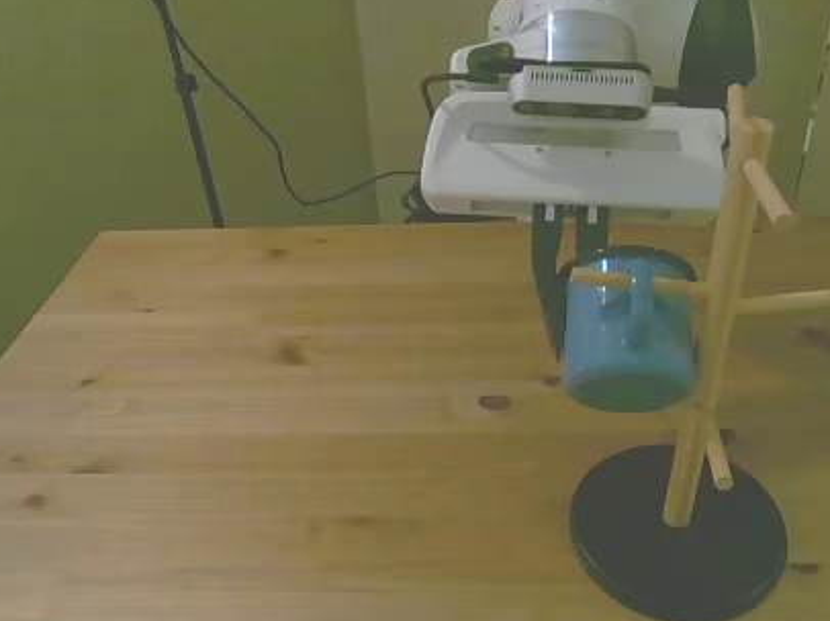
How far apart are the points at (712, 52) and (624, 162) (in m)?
0.152
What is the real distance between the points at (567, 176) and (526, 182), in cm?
2.7
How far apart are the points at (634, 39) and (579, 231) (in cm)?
14.2
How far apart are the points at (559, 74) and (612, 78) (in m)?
0.035
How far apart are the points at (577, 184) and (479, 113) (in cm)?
8.4
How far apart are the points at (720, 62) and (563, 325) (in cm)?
26.2
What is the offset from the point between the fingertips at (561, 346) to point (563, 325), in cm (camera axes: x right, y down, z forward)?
0.0, -1.3, -0.7
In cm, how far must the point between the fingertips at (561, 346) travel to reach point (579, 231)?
7.5
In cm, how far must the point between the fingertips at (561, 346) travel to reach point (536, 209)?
9.0
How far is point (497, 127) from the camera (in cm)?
53.8
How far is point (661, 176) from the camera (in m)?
0.518
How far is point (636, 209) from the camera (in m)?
0.543
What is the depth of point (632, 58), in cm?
53.9
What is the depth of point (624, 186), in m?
0.517
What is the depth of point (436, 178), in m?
0.526
